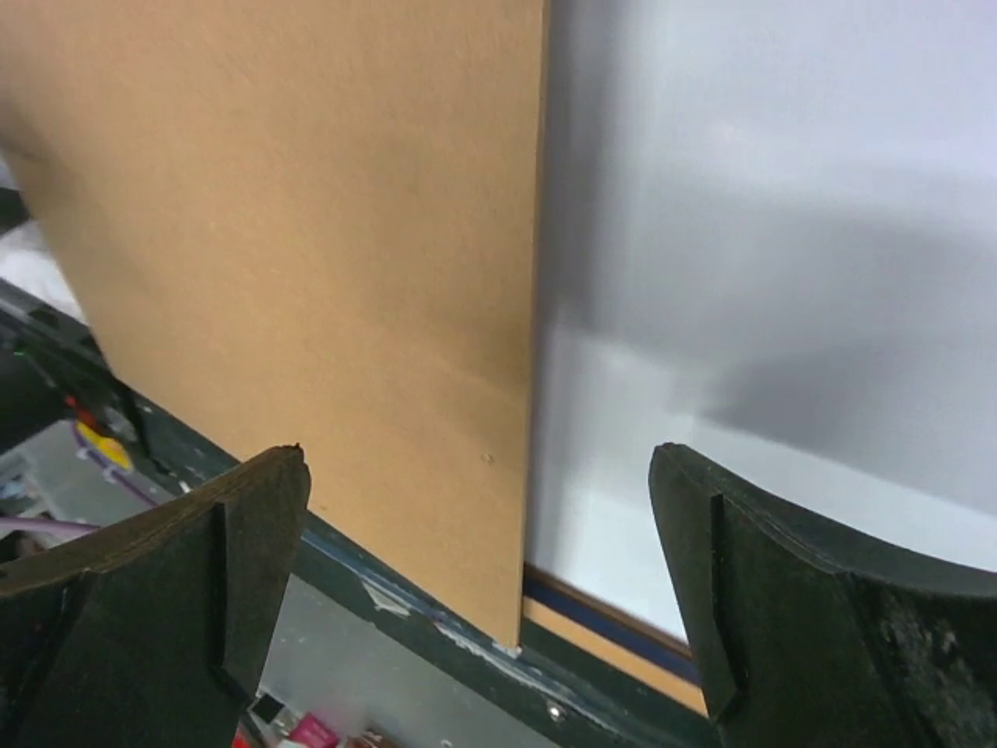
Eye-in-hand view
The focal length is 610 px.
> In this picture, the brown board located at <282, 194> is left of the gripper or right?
Easy: left.
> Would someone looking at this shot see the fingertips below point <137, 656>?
No.
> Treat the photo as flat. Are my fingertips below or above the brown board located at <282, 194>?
In the photo, the fingertips are below the brown board located at <282, 194>.
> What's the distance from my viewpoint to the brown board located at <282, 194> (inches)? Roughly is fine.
Depth: 8 inches.
